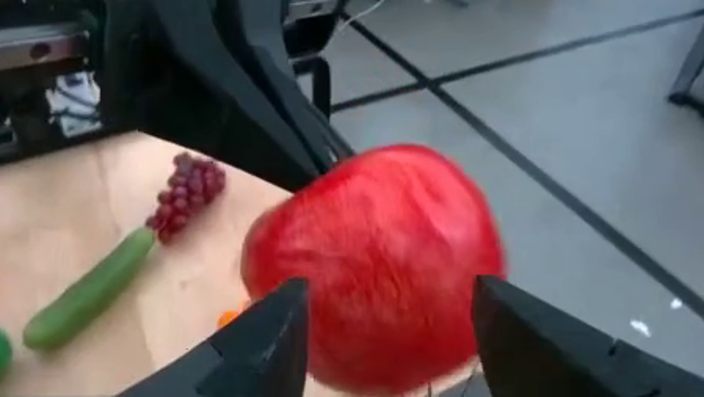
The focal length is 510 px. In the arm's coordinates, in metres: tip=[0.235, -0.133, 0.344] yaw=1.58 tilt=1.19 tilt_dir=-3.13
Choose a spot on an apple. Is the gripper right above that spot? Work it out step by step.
Apple: at (375, 264)
Where the gripper would land: (380, 377)
Gap right in the picture ≈ -0.002 m
Gap up in the picture ≈ 0.019 m
Picture right, in the arm's axes = (cos(yaw), sin(yaw)) = (cos(1.58), sin(1.58)) = (-0.009, 1.000)
Picture up, in the arm's axes = (-sin(yaw), cos(yaw)) = (-1.000, -0.009)
Move = gap right * picture right + gap up * picture up = -0.002 * (-0.009, 1.000) + 0.019 * (-1.000, -0.009) = (-0.019, -0.002) m
Goal = tip + move = (0.235, -0.133) + (-0.019, -0.002) = (0.216, -0.135) m
Distance to move = sqrt((-0.019)^2 + (-0.002)^2) = 0.019 m
Lined up (within 0.02 m)? 0.019 < 0.02, so yes
